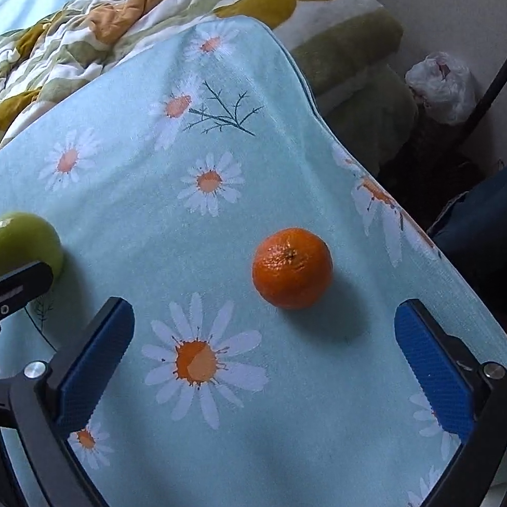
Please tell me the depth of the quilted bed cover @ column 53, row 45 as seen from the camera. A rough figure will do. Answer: Maybe 678 mm.
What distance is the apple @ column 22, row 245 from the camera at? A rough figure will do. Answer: 142 mm, roughly.
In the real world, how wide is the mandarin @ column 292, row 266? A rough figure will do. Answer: 35 mm
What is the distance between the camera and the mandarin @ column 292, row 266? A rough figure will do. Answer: About 129 mm from the camera.
